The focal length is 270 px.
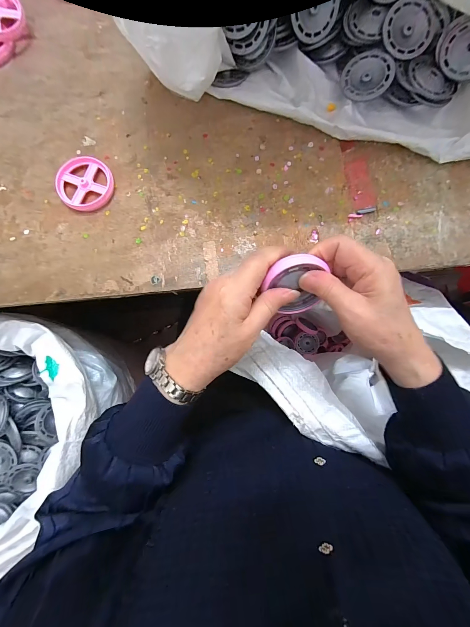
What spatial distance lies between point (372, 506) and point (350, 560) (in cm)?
5.6

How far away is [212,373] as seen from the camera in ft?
0.75

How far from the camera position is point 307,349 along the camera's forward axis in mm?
711

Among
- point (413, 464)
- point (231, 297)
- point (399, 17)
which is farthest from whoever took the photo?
point (399, 17)

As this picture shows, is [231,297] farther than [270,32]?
No

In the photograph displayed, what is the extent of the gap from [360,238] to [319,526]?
11.68 inches

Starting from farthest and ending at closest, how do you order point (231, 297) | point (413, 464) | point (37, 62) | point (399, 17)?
point (37, 62) > point (399, 17) > point (413, 464) > point (231, 297)

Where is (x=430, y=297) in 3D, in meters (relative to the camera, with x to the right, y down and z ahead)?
(0.301, -0.024, 0.412)

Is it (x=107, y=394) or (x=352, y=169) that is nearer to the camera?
(x=352, y=169)

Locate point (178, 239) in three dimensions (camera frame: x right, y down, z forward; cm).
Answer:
(-6.7, -8.8, 31.8)

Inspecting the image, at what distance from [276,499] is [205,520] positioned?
67 mm

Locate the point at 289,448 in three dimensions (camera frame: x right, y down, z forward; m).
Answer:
(0.061, 0.151, 0.299)

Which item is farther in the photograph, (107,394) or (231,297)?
(107,394)

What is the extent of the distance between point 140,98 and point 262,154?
17.5 centimetres

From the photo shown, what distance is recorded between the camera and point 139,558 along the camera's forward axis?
0.19 m

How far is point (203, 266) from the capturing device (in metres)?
0.31

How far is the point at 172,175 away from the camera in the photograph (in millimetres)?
329

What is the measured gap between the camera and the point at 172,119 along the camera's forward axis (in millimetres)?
340

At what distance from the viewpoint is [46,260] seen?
0.31m

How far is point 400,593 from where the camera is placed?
179mm

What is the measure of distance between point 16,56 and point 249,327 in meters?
0.49

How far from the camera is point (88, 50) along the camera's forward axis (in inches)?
14.16

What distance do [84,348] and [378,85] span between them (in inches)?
20.54
